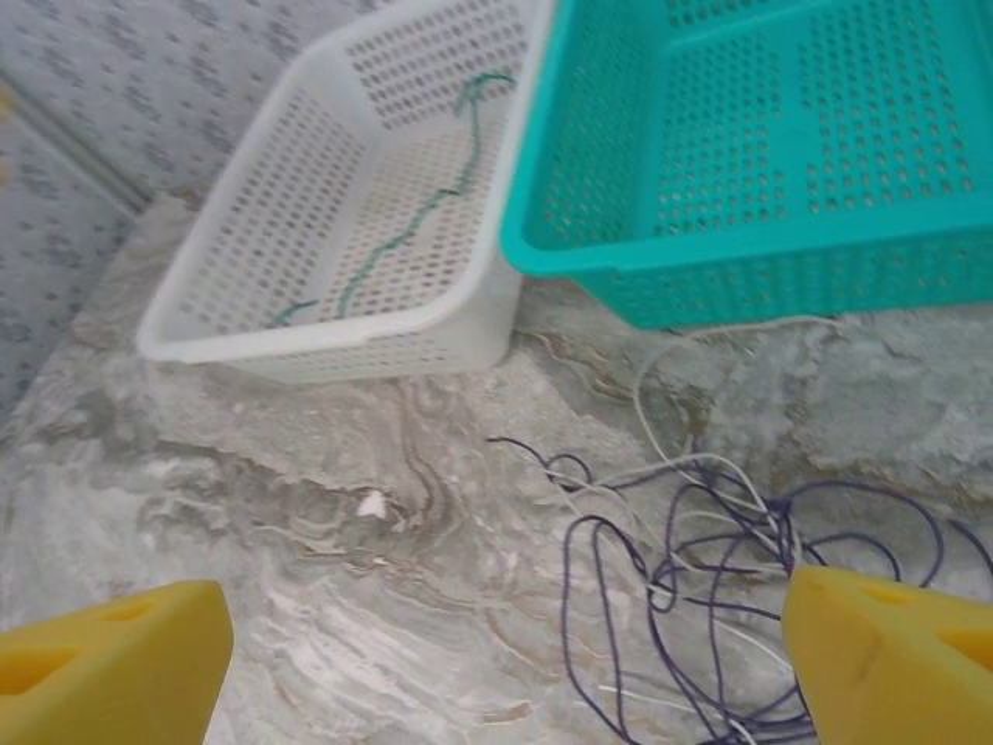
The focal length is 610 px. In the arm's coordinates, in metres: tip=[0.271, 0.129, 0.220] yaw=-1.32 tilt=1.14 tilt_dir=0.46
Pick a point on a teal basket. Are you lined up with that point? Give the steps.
Teal basket: at (736, 159)
Spot straight below the gripper: (720, 742)
Gap right in the image ~ 0.085 m
Gap up in the image ~ 0.320 m
Image right, in the arm's axes = (cos(yaw), sin(yaw)) = (cos(-1.32), sin(-1.32)) = (0.248, -0.969)
Image up, in the arm's axes = (-sin(yaw), cos(yaw)) = (0.969, 0.248)
Move = gap right * image right + gap up * image up = 0.085 * (0.248, -0.969) + 0.320 * (0.969, 0.248) = (0.331, -0.003) m
New position = tip + move = (0.271, 0.129) + (0.331, -0.003) = (0.602, 0.126) m
Distance to move = sqrt(0.331**2 + (-0.003)**2) = 0.331 m
Lined up (within 0.02 m)? 0.331 >= 0.02, so no
